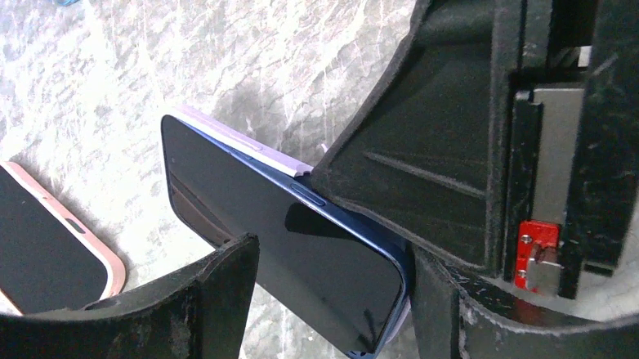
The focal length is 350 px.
Counting only the direction the gripper points, the pink-cased phone seen at (111, 262) is ahead of the jaw tips by 3 centimetres.
Relative to the gripper, the blue button seen at (299, 188) is on the left.
In the photo, the pink-cased phone seen at (111, 262) is found to the left of the gripper.
